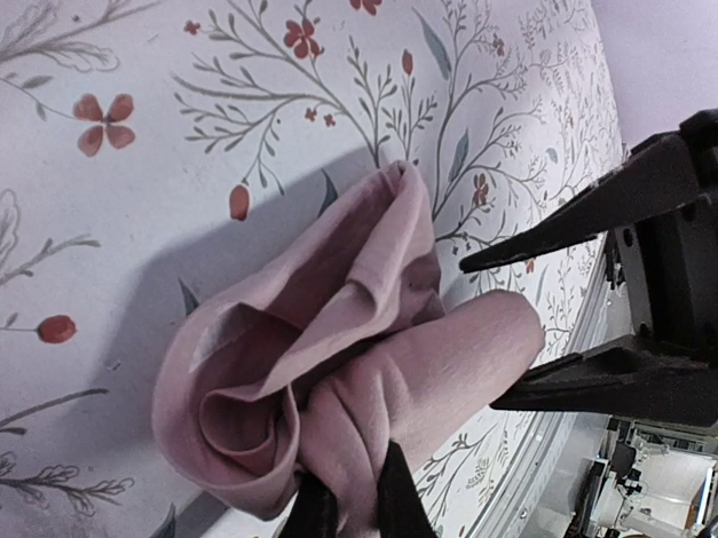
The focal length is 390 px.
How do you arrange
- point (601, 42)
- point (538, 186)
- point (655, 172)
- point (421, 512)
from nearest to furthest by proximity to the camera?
point (421, 512), point (655, 172), point (538, 186), point (601, 42)

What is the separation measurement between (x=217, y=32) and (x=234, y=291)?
62 mm

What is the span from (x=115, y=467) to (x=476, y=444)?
176 mm

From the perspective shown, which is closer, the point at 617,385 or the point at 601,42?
the point at 617,385

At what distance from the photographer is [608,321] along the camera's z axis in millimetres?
445

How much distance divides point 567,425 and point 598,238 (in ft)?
0.656

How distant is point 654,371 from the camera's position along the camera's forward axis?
0.308 ft

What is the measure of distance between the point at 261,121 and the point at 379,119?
0.142ft

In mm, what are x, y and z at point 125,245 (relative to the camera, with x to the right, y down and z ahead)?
(-47, -5, 69)

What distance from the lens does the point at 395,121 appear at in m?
0.123

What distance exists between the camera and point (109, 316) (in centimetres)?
6.8

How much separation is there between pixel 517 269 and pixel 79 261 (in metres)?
0.197

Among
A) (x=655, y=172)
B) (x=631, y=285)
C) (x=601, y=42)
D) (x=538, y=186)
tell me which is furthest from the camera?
(x=601, y=42)

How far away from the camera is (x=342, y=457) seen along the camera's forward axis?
3.03 inches

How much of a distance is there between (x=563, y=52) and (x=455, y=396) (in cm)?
32.3

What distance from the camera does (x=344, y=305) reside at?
0.080 metres

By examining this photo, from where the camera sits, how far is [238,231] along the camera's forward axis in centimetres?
8.8

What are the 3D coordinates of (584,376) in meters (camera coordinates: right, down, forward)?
(0.082, 0.039, 0.123)

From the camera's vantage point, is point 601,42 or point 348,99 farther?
point 601,42

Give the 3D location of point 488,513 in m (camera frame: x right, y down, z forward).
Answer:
(0.088, 0.166, 0.220)

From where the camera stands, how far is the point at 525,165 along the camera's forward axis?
0.664 feet

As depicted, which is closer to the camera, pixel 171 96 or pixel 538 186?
pixel 171 96

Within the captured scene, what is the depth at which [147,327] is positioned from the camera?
0.074 m
